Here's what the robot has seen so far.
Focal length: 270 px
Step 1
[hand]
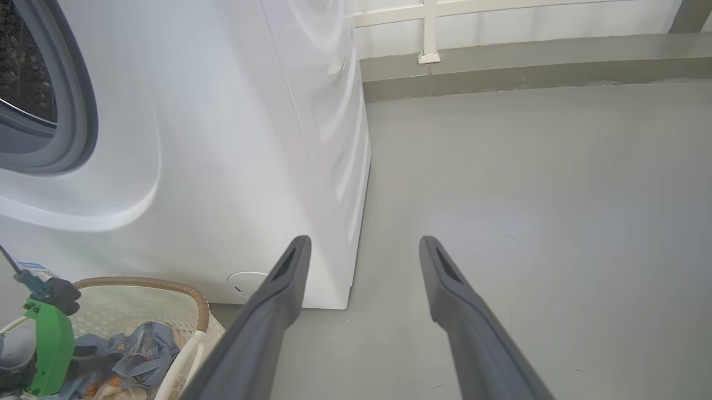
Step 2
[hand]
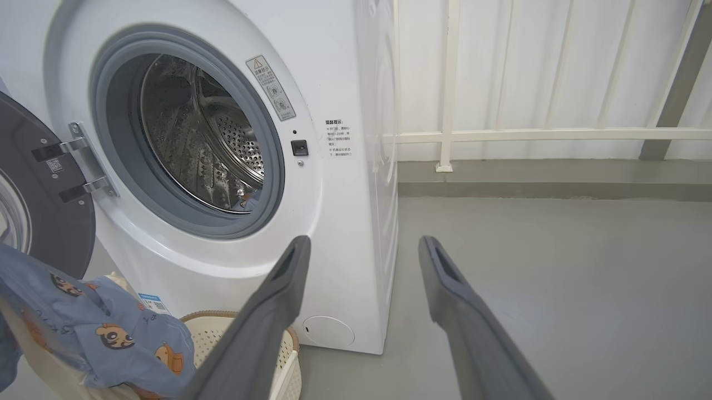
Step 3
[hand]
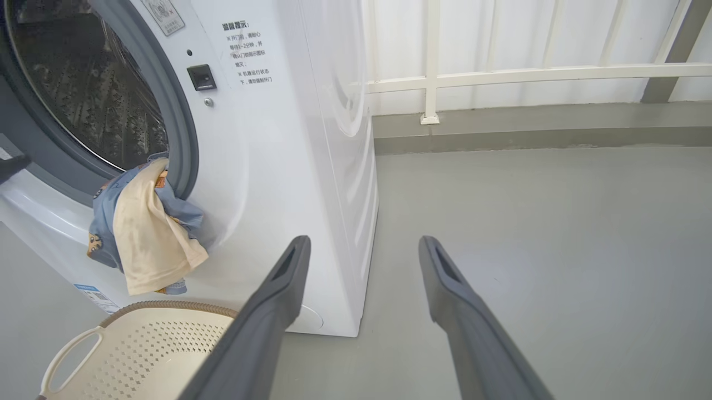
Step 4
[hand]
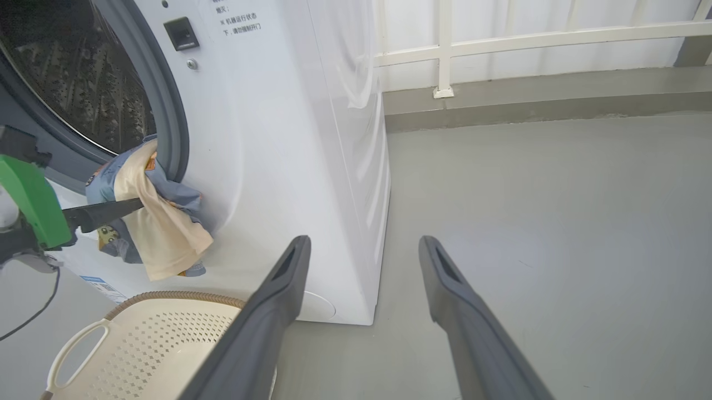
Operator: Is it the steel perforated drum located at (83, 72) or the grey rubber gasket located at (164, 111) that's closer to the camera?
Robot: grey rubber gasket
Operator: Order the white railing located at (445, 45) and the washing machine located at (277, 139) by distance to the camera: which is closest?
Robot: washing machine
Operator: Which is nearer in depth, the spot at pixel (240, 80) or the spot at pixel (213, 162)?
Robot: spot at pixel (240, 80)
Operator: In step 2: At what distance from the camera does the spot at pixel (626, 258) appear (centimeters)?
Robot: 70.4
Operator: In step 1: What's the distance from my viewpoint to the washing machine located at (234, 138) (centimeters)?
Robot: 19.2
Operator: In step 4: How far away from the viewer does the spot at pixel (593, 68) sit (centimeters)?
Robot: 90.7
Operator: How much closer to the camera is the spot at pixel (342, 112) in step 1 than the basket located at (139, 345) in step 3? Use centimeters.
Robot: 8.2
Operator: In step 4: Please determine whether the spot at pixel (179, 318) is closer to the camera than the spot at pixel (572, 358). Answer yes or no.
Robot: No.
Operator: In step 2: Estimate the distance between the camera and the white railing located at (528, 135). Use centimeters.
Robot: 99.9
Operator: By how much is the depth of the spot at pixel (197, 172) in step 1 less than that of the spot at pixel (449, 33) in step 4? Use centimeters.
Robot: 57.6
